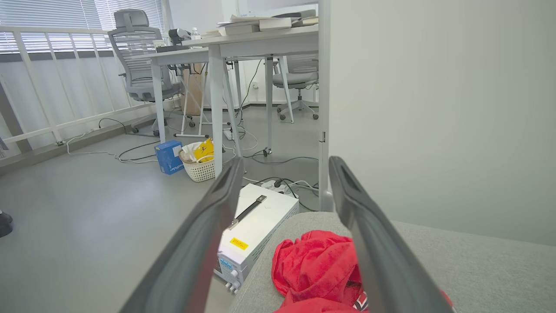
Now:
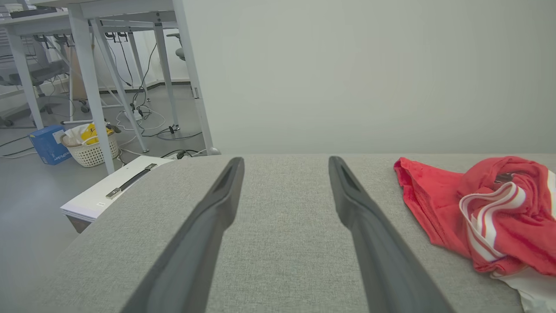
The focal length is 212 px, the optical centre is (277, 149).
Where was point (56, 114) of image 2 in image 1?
[170, 126]
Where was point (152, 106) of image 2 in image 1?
[245, 126]
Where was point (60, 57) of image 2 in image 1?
[179, 80]
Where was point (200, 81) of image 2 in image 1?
[330, 125]
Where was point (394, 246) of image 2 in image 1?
on the gripper
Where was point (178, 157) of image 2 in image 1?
[275, 185]
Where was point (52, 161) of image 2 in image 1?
[168, 171]
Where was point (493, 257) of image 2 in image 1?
out of view
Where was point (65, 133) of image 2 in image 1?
[182, 148]
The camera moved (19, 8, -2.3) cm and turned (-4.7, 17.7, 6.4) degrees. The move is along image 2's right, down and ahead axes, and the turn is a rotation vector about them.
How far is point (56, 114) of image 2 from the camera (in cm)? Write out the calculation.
Same point in image 1: (170, 126)
Lens distortion: too large to triangulate
Depth ~ 201.0 cm
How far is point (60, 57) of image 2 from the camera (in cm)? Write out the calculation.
Same point in image 1: (179, 80)
Lens distortion: too large to triangulate
Depth ~ 186.9 cm
